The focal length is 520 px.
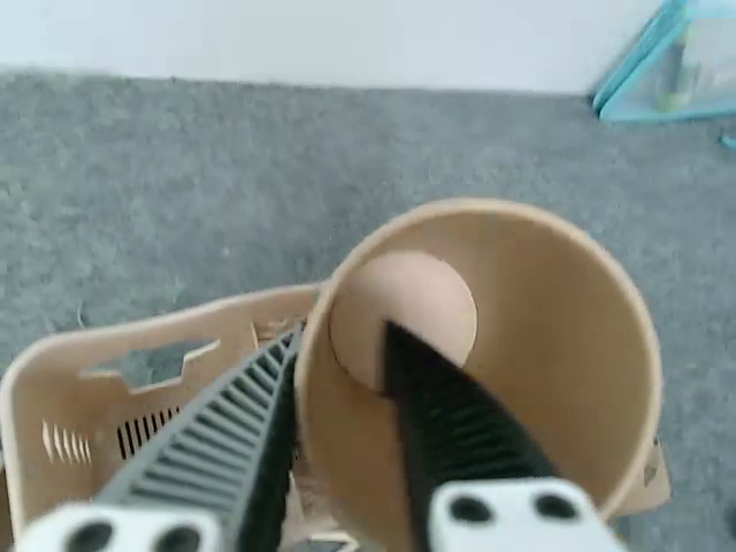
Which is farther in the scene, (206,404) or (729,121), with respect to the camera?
(729,121)

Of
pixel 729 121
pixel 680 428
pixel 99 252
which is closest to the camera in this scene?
pixel 99 252

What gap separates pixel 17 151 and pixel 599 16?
461 millimetres

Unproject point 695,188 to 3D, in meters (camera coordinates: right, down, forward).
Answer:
(0.327, -0.090, 0.519)

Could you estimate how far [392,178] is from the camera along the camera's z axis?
40.6cm

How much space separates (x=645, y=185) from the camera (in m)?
0.497

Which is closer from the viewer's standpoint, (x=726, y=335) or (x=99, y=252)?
(x=99, y=252)

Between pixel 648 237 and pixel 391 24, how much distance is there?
290mm

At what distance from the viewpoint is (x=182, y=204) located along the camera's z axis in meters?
0.346

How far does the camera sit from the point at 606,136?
510 millimetres

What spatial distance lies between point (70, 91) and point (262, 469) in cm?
36.1

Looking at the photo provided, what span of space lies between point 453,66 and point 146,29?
0.247 meters

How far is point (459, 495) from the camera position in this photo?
0.077 m

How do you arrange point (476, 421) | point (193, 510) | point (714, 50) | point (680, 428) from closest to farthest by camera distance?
point (193, 510), point (476, 421), point (680, 428), point (714, 50)

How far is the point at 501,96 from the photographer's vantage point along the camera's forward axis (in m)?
0.488

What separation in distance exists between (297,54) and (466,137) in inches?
6.19

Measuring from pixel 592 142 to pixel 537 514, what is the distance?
0.494m

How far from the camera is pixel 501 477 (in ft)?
0.283

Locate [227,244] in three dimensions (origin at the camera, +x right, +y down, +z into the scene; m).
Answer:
(-0.092, -0.022, 0.343)

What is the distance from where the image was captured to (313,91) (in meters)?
0.420

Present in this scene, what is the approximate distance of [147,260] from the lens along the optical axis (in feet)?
1.061

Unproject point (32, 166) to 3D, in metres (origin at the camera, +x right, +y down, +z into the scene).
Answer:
(-0.210, -0.070, 0.327)

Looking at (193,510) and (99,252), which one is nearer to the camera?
(193,510)
